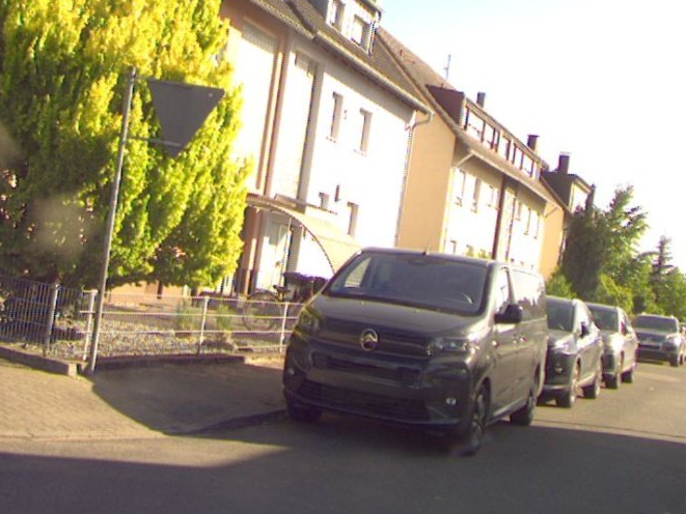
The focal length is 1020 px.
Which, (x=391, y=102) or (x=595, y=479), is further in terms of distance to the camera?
(x=391, y=102)

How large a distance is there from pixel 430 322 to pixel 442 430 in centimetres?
96

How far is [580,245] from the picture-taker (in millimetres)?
47212

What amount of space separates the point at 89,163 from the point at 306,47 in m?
16.6

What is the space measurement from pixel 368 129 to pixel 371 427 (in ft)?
69.6

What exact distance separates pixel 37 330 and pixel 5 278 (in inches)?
45.9

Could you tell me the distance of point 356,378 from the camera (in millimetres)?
9518

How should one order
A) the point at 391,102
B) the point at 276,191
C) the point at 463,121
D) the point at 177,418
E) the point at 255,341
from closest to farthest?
1. the point at 177,418
2. the point at 255,341
3. the point at 276,191
4. the point at 391,102
5. the point at 463,121

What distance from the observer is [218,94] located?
9920 mm

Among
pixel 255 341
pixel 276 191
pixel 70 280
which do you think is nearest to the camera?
pixel 70 280

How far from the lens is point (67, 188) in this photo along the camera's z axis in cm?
1026

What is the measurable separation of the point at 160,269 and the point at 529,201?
45437 millimetres

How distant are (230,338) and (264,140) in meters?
9.44

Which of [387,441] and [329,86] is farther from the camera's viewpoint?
[329,86]

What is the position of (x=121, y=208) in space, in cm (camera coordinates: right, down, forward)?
(-230, -48, 1044)

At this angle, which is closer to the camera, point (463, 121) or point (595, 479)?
point (595, 479)

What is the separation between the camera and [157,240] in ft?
36.5

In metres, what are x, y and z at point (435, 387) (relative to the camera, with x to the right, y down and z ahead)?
(0.79, 1.12, 9.42)

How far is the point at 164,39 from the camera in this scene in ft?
40.2

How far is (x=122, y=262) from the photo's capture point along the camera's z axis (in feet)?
35.3

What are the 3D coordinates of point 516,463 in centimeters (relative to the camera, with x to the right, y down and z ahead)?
(158, 185, 998)

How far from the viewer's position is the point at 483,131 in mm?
46402

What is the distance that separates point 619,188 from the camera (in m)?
69.0
